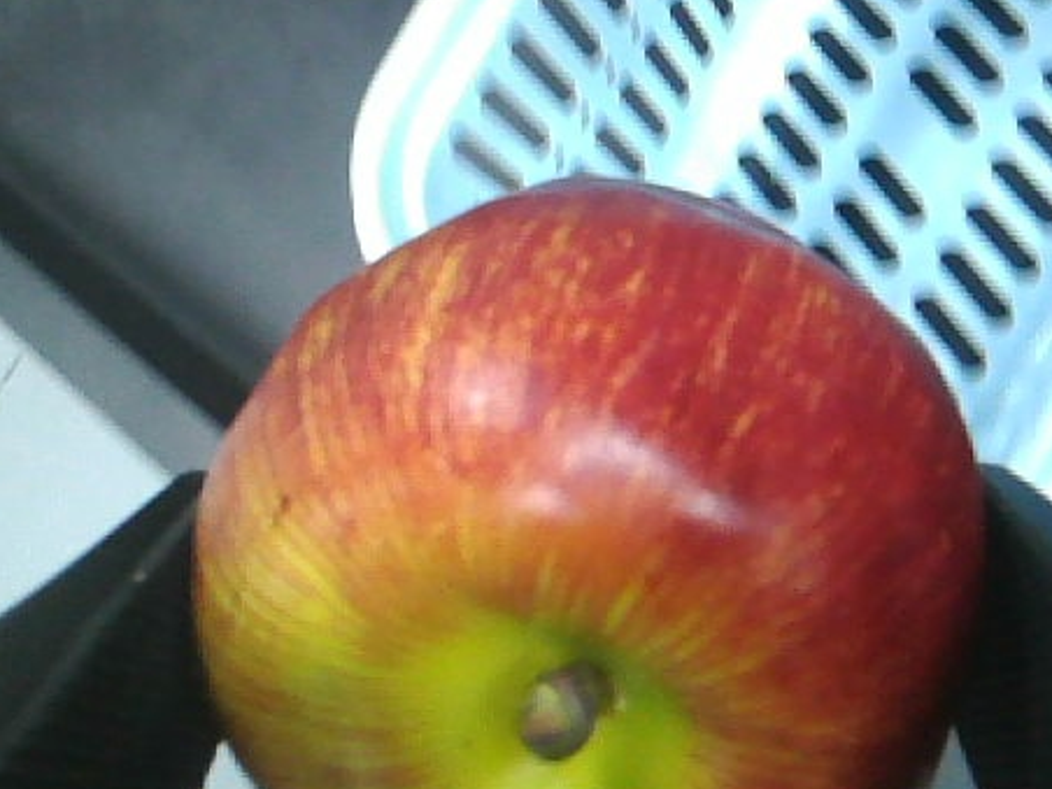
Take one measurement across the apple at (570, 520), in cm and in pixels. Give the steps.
Real size ≈ 6.6 cm
Opposite edges: (198, 520), (981, 520)
Size in pixels = 981 − 198 = 783 px
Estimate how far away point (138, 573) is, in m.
0.095
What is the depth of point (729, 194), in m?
0.411
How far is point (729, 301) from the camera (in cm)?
9.1
